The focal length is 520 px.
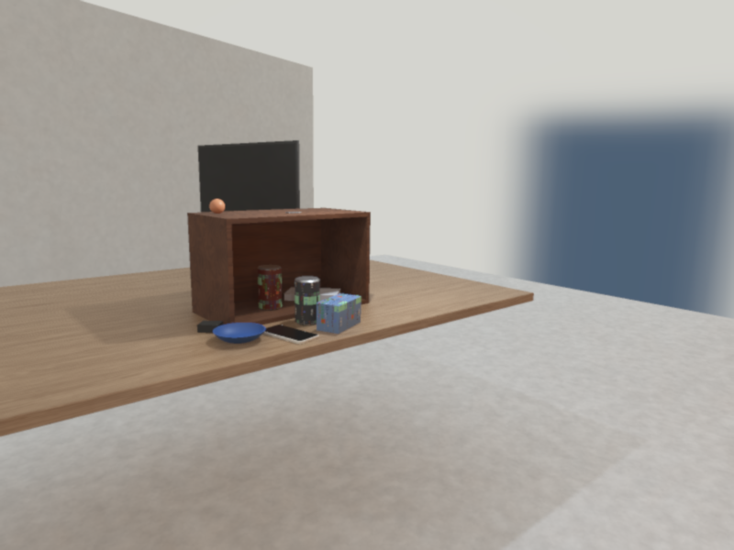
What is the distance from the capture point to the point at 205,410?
2.583 metres

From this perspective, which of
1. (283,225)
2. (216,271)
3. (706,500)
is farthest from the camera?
(706,500)

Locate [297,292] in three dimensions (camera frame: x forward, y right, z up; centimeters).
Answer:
(135.4, -18.1, -4.7)

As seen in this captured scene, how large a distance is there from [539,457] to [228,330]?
1.546 m

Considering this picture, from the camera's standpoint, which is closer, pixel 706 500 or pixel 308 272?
pixel 308 272

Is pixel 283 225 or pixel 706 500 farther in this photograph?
pixel 706 500

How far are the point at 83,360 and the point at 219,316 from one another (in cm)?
34.2

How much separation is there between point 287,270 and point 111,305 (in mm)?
532

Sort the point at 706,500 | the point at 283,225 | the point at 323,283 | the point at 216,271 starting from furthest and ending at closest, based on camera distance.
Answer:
the point at 706,500, the point at 323,283, the point at 283,225, the point at 216,271

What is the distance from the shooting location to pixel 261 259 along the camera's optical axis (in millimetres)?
1604

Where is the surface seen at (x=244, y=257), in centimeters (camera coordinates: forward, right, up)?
(156.4, -37.0, 5.4)

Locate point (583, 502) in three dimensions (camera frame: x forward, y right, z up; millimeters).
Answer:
(1890, 788, -832)

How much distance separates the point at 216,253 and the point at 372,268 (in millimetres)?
998

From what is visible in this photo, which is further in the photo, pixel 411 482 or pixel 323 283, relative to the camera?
pixel 411 482

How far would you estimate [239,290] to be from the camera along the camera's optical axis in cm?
157.1

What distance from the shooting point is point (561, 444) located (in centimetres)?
230.4

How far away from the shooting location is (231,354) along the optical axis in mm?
1143

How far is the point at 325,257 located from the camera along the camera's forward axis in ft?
5.707

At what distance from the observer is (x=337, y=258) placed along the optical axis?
169.1cm

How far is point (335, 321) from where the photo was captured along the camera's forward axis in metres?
1.297

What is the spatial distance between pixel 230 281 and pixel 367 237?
18.09 inches

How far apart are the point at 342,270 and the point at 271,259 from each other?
23.0 centimetres

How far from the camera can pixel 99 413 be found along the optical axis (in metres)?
2.527
